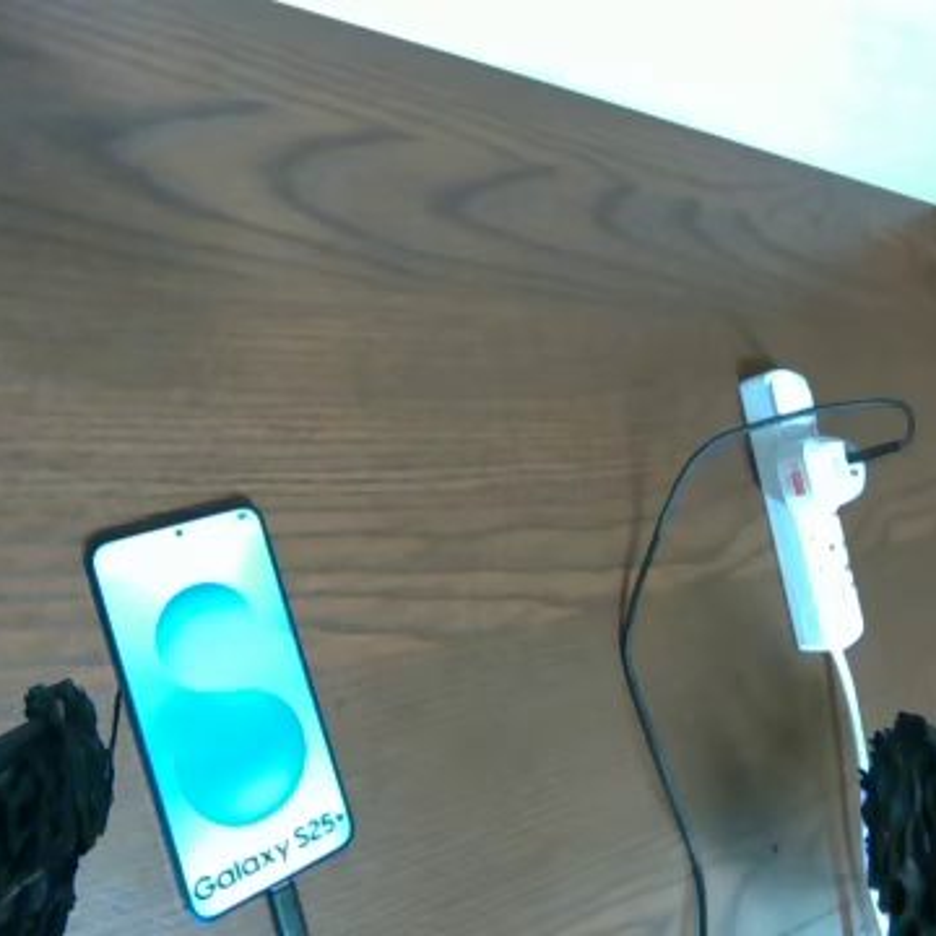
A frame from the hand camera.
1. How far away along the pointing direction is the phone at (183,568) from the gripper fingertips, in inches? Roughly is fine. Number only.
9
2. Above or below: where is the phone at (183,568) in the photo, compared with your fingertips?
above
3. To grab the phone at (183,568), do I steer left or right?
left
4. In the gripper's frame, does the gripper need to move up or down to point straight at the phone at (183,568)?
down
